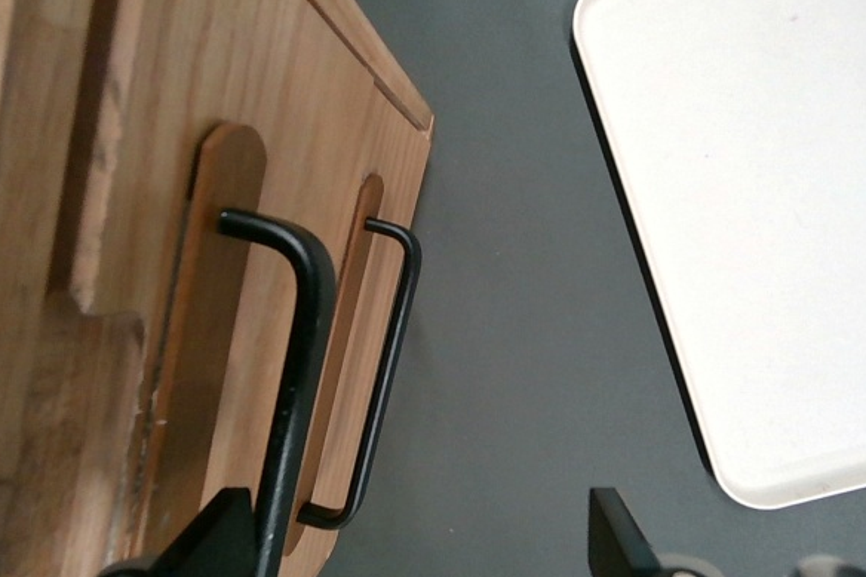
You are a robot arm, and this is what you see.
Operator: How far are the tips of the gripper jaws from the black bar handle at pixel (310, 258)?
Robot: About 7.0 cm.
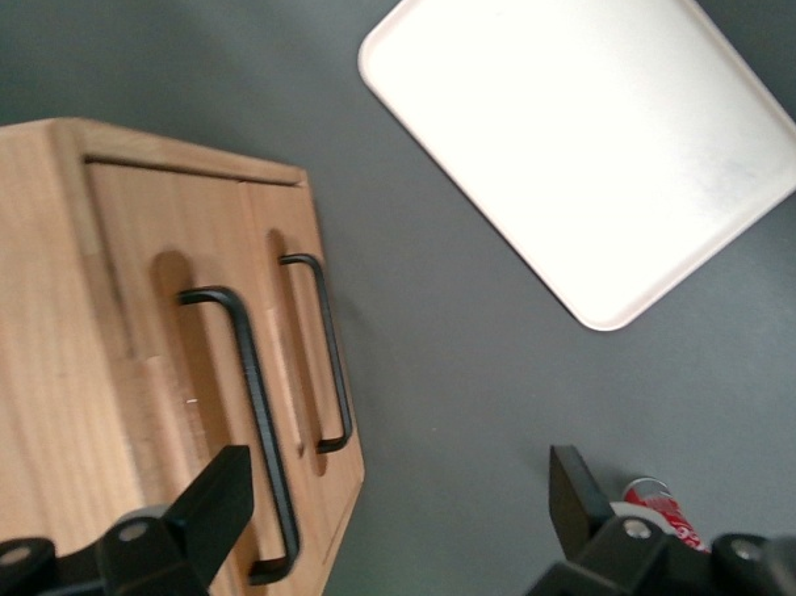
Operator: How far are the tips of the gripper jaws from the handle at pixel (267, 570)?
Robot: About 18.8 cm.
